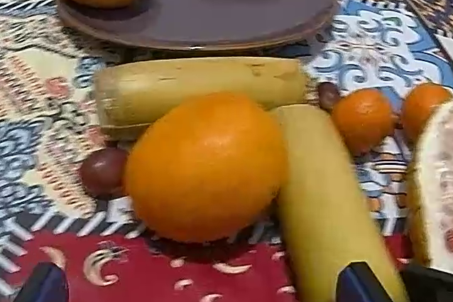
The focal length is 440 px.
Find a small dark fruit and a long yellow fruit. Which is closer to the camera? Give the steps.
Small dark fruit: pixel (102, 169), depth ≈ 18.1 cm
Long yellow fruit: pixel (331, 230), depth ≈ 15.1 cm
Comparison: 15.1 < 18.1
Answer: long yellow fruit
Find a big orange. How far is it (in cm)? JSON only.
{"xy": [204, 169], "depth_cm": 14.8}
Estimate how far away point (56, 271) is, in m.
0.107
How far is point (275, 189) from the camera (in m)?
0.160
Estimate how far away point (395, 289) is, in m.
0.139
